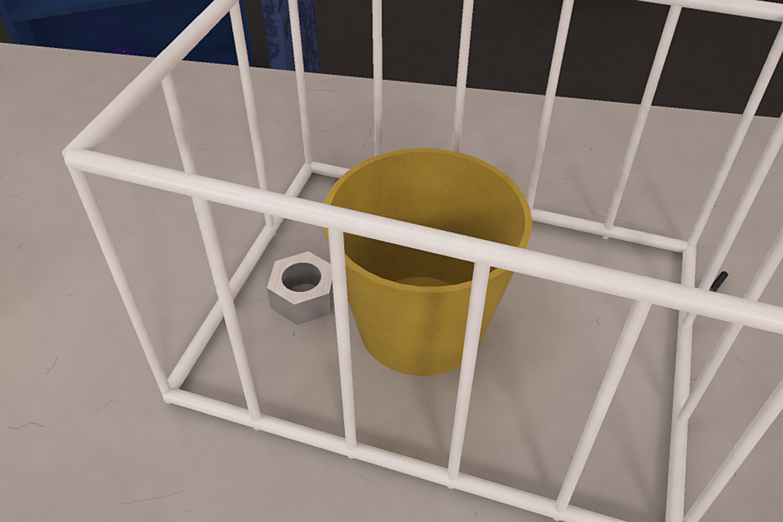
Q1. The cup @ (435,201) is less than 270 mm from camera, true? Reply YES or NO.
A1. NO.

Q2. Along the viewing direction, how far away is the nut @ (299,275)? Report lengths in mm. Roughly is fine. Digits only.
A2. 387

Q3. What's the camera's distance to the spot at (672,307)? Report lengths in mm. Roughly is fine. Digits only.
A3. 196

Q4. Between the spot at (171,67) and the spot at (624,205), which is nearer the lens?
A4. spot at (171,67)

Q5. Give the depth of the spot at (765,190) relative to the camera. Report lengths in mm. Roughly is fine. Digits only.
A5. 447

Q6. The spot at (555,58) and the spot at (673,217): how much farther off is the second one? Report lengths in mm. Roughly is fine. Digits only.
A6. 82

